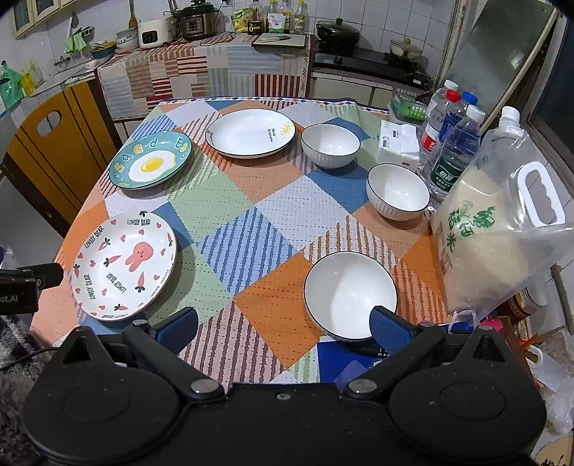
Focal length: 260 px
How far is point (x=318, y=192) from where the picture was taken? Roughly is fine.
Answer:
about 49 cm
In this picture, how far from the camera is point (x=187, y=50)? Roughly is fine.
Answer:
about 110 cm
What depth does the camera see point (x=148, y=76) at? Roughly is fine.
Answer:
about 121 cm
Judging from the image, how far is point (x=493, y=139) from point (x=245, y=38)? Roughly is fine.
Answer:
about 148 cm
